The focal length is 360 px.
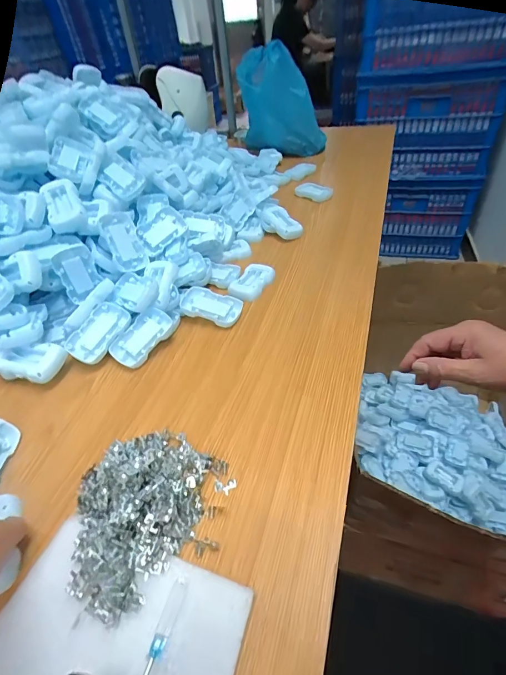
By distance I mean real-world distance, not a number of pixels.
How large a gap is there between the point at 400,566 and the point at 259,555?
61.6 cm

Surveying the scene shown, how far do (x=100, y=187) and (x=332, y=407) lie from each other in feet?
1.65

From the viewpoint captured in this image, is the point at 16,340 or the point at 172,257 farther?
the point at 172,257

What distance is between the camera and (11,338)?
468 millimetres

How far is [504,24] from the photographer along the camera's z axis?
1.36 m

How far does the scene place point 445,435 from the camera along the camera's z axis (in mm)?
999

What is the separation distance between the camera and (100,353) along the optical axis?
1.600 feet

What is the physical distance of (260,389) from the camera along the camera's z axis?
1.449 feet

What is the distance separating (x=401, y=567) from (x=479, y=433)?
20.13 inches

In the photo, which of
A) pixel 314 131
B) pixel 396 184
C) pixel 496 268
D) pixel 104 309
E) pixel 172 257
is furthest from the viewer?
pixel 396 184

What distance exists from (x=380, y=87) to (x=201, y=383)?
4.343ft

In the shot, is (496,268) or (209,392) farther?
(496,268)

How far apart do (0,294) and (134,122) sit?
1.596 ft

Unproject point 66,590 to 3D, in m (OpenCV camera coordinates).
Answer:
(-0.148, 0.201, 0.289)

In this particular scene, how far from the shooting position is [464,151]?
1.50 metres

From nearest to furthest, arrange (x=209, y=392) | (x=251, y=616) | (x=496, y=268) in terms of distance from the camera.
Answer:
(x=251, y=616), (x=209, y=392), (x=496, y=268)

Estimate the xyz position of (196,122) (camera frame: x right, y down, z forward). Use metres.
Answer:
(-0.184, -0.701, 1.171)

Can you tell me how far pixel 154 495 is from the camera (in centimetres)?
32.7

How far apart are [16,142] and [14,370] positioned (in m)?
0.35

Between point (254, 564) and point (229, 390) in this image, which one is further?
point (229, 390)

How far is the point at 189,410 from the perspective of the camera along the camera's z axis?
1.450 feet

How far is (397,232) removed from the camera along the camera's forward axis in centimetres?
183.9

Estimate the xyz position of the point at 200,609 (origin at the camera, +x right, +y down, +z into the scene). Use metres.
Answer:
(-0.039, 0.205, 0.273)
